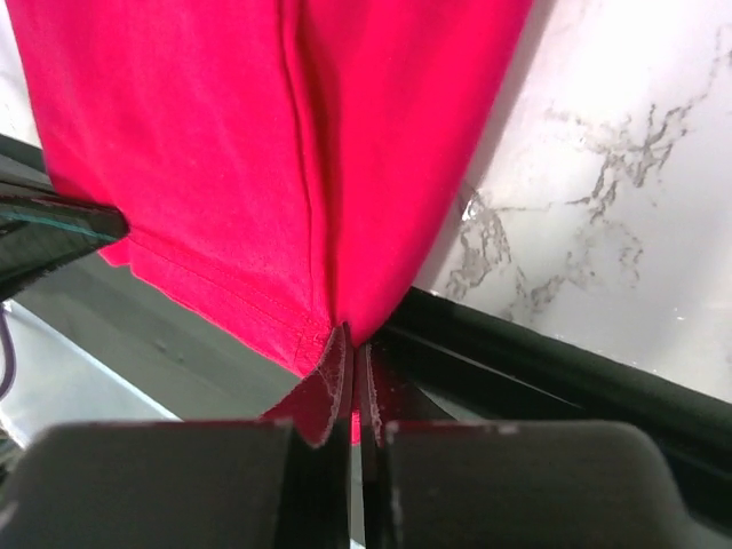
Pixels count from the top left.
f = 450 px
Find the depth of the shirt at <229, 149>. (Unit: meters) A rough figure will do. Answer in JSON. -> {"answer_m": 0.13}
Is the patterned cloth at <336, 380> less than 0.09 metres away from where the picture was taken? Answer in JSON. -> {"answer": null}
